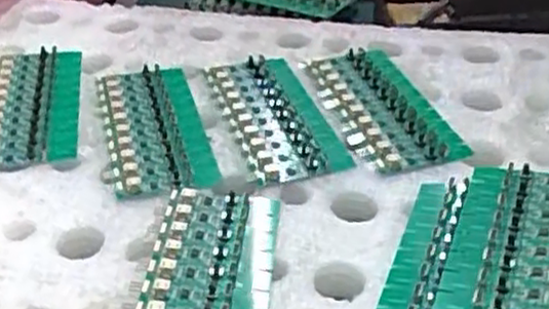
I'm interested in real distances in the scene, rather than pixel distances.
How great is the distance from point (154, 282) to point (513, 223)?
180mm

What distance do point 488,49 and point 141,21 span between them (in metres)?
0.279

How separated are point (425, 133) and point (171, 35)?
228 mm

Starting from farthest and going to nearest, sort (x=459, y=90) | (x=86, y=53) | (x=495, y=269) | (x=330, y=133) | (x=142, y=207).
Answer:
(x=86, y=53), (x=459, y=90), (x=330, y=133), (x=142, y=207), (x=495, y=269)

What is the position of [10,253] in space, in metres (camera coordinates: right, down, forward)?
(-0.140, 0.052, 0.401)

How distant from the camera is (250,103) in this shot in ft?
1.675

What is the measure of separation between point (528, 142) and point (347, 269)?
0.163 m

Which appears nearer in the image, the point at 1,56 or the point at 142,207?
the point at 142,207

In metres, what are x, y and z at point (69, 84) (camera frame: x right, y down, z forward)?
(-0.146, -0.050, 0.539)

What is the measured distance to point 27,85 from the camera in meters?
0.529

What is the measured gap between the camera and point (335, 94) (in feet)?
1.697

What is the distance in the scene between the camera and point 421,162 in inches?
18.29

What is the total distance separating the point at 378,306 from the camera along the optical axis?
1.205ft

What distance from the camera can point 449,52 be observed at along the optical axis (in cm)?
57.1

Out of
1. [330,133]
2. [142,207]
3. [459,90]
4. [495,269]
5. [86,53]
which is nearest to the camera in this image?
[495,269]

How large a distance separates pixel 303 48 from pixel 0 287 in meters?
0.301

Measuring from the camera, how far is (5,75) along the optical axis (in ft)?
1.764

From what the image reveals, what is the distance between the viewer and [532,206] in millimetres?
387

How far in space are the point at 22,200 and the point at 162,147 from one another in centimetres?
8.9

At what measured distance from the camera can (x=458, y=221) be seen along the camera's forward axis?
0.398 metres

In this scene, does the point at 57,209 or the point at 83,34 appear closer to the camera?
the point at 57,209

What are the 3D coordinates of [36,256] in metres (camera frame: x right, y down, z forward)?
(-0.126, 0.054, 0.401)
